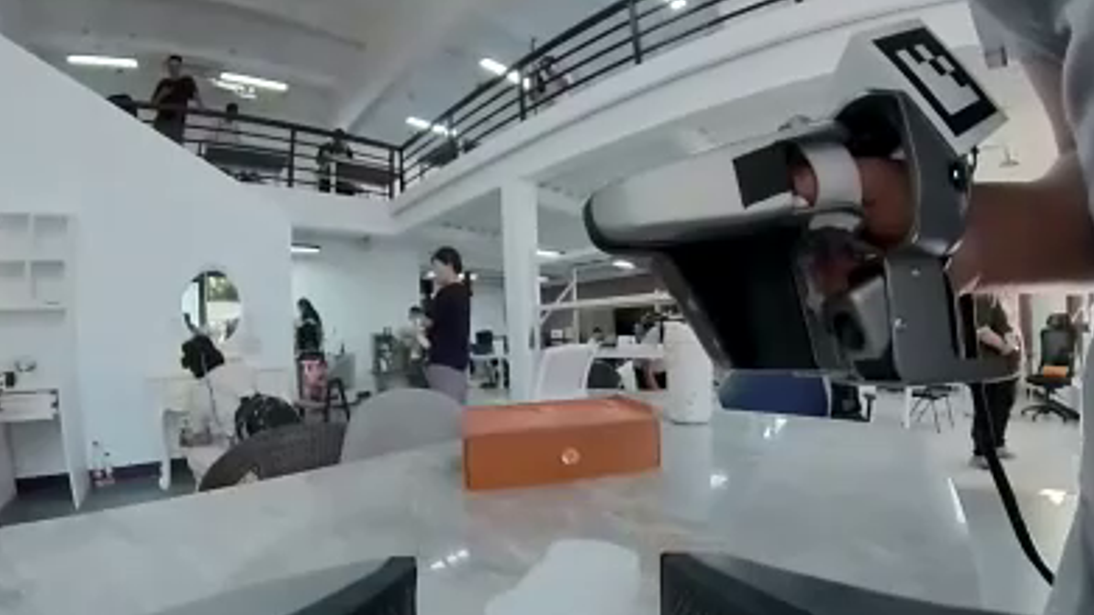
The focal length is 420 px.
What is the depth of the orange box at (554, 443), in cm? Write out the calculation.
Physical size ≈ 23.5 cm
Edges: (466, 450), (658, 435)
Apparent size = √((658 − 466)² + (450 − 435)²) = 193 px
Depth = focal length × physical size ÷ apparent size = 420 × 23.5 ÷ 193 = 51.1 cm
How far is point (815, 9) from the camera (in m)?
1.83
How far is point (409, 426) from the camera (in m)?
0.94
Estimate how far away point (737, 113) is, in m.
2.50
